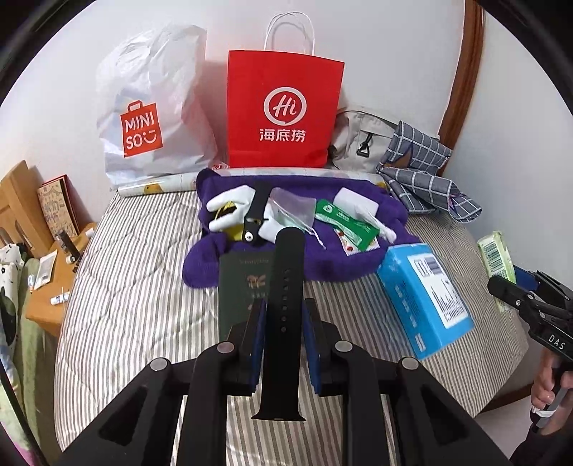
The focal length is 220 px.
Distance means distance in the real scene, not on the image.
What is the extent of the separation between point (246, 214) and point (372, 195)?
0.265 m

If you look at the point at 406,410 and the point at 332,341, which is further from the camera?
the point at 332,341

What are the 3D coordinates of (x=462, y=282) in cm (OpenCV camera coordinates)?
(36.0, 6.6, 33.1)

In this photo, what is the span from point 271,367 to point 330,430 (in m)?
0.158

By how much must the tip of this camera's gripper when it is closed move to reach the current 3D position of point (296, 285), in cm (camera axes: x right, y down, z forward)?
(0.8, -1.3, -0.1)

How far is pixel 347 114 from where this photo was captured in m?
0.427

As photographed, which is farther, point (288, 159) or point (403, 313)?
point (288, 159)

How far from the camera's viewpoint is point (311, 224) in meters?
0.349

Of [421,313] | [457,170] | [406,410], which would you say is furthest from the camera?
[457,170]

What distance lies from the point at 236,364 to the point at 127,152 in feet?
1.418

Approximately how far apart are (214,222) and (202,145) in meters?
0.213

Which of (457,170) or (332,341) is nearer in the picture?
(332,341)

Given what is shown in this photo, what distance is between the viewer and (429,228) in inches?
16.90

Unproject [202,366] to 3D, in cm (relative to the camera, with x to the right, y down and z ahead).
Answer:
(-2.8, 4.1, 6.6)

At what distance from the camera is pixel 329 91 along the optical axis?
357 millimetres

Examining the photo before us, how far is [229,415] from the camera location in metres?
0.174

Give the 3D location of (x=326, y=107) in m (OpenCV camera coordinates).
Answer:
(0.089, -0.293, 0.382)

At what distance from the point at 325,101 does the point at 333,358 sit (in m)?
0.458

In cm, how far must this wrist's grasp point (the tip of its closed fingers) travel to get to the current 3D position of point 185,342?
16.3

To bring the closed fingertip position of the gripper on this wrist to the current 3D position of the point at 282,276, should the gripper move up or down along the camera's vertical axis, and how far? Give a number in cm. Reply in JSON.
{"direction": "up", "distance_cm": 1.8}

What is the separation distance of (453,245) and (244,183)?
19.13 inches

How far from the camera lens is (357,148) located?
474mm

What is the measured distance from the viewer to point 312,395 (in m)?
0.200

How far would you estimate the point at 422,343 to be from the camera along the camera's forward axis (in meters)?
0.219

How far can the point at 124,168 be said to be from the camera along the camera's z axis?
1.111ft

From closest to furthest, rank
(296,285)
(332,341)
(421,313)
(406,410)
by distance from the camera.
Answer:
(406,410) < (332,341) < (296,285) < (421,313)

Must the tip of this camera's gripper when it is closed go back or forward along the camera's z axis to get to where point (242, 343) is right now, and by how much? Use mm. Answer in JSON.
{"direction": "back", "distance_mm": 49}
